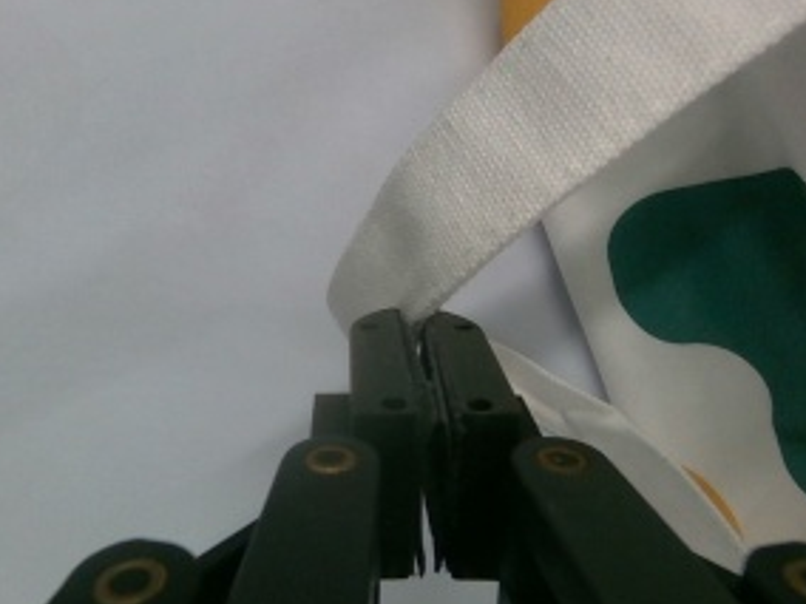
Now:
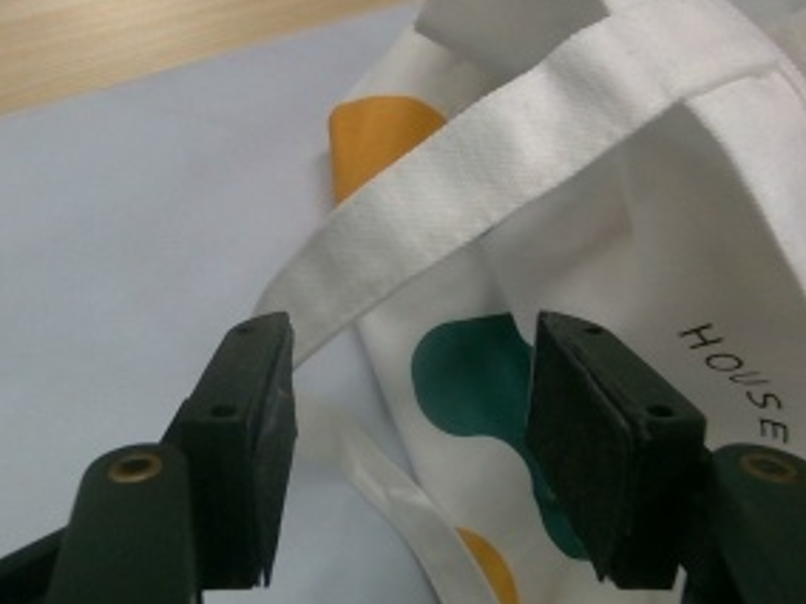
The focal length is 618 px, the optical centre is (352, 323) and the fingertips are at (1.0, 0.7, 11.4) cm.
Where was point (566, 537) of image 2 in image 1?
out of view
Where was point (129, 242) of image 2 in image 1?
[243, 74]
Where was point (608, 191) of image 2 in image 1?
out of view
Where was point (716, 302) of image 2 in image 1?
out of view
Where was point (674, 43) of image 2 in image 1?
out of view
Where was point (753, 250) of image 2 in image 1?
out of view
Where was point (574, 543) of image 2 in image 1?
out of view
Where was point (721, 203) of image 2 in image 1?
out of view
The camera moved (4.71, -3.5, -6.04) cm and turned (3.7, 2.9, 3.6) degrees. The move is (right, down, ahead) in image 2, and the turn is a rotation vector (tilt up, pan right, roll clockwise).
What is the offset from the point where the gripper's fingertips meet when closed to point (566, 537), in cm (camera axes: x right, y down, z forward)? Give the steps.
Match in image 1: out of view, so can't triangulate
Estimated depth ≈ 24.2 cm
Right of the camera = (x - centre x) * depth / focal length = (566 - 352) * 24.2 / 618 = 8.4 cm
Down from the camera = (y - centre y) * depth / focal length = (537 - 323) * 24.2 / 618 = 8.4 cm
From the fingertips = (right, down, depth) - fingertips = (8.4, 8.4, 24.2) - (1.0, 0.7, 11.4) = (7.4, 7.7, 12.8) cm
Between the fingers? no
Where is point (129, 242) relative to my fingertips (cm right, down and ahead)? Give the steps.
Match in image 1: (243, 74)
Lens distortion: small
Without the rotation = (243, 74) rotated by (-3.7, -2.9, -3.6) degrees = (199, 125)
Shift in y = 125 - 242 = -117 px
Pixels from centre = 125 - 323 = -198 px
Depth = (focal length * move down - pixels from centre * move ahead) / shift = (618 * (-3.5) - (-198) * (-6.04)) / (-117) = (-2163 - 1195.92) / (-117) = -3358.92 / (-117) = 28.7 cm
Right of the camera = (x - centre x) * depth / focal length = (129 - 352) * 28.7 / 618 = -10.4 cm
Down from the camera = (y - centre y) * depth / focal length = (242 - 323) * 28.7 / 618 = -3.8 cm
From the fingertips = (right, down, depth) - fingertips = (-10.4, -3.8, 28.7) - (1.0, 0.7, 11.4) = (-11.4, -4.5, 17.3) cm
Between the fingers? no
